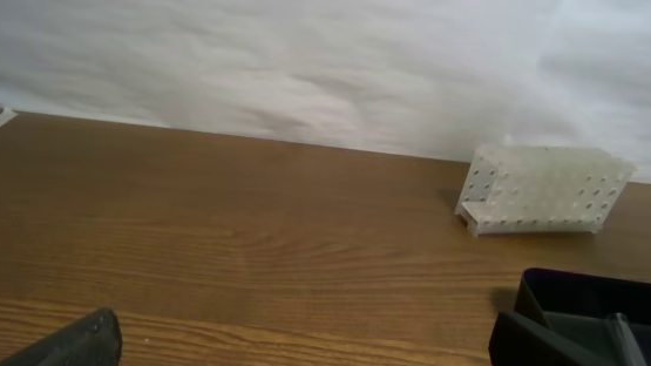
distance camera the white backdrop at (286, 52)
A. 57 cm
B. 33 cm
A. 57 cm
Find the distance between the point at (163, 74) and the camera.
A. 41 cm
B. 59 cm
B. 59 cm
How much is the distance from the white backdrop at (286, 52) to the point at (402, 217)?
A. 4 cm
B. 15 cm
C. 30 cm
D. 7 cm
C. 30 cm
